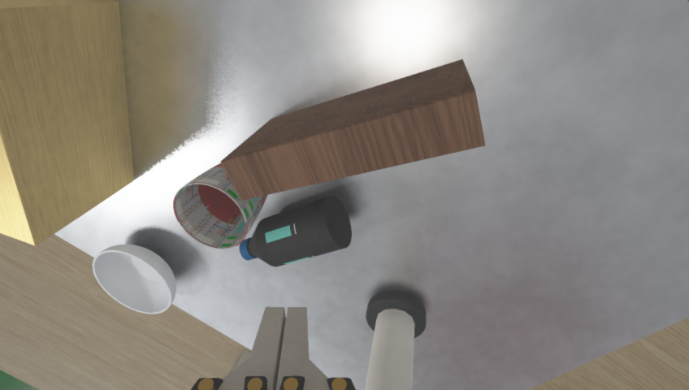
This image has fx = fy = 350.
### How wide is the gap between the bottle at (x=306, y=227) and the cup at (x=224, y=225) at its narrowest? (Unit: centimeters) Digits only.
2

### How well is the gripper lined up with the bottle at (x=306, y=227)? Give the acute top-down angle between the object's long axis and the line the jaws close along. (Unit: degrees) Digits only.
29

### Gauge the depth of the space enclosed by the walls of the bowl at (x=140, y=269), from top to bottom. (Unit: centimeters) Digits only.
4

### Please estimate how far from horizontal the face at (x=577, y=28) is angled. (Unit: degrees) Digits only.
0

